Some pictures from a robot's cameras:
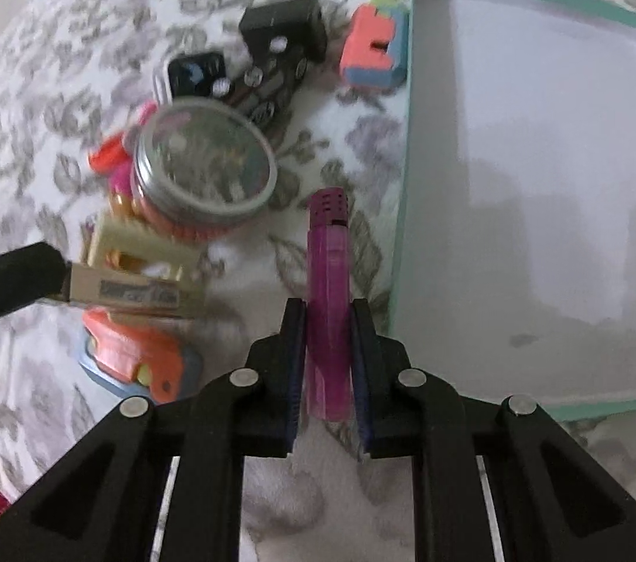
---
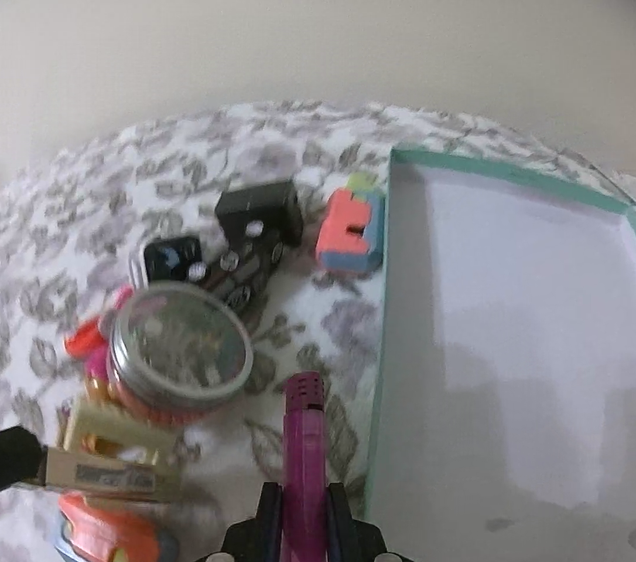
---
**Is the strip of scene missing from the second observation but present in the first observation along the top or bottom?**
Bottom.

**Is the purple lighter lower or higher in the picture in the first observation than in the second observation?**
Higher.

